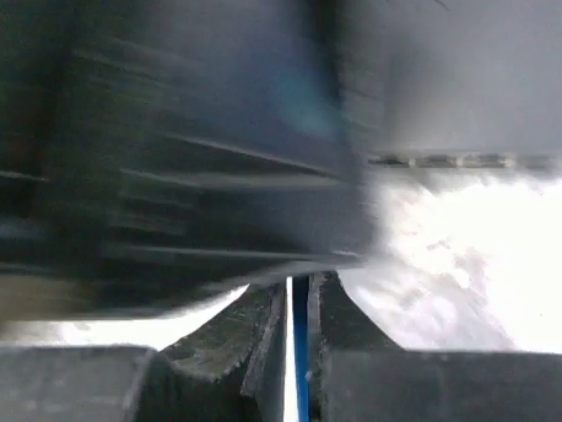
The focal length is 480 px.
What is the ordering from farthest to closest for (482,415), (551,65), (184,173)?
(551,65) → (184,173) → (482,415)

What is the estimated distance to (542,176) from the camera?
159mm

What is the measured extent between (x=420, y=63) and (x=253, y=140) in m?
0.103

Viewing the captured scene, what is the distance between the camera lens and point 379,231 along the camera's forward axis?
169 millimetres

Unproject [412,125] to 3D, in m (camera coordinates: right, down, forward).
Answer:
(0.045, -0.029, 0.161)

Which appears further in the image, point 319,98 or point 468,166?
point 468,166

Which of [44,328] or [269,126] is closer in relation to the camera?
[269,126]

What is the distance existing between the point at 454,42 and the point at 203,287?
0.417 feet

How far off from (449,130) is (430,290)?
0.181 feet

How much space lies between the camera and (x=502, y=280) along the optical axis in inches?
6.31

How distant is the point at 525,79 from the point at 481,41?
0.020 meters

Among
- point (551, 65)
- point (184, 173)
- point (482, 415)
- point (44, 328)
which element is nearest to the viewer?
point (482, 415)

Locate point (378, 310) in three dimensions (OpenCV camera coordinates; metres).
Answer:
(0.034, 0.035, 0.168)

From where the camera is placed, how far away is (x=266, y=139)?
8.5cm

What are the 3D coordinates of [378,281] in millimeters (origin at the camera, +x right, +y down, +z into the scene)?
(34, 25, 169)

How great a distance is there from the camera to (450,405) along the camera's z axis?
31 mm

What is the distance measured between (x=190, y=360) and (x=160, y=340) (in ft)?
0.397

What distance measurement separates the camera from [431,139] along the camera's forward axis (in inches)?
6.27

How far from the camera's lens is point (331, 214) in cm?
9.8

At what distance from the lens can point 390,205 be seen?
6.64 inches

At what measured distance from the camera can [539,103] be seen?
0.158m

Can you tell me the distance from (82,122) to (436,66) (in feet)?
0.426

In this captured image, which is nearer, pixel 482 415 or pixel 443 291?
pixel 482 415
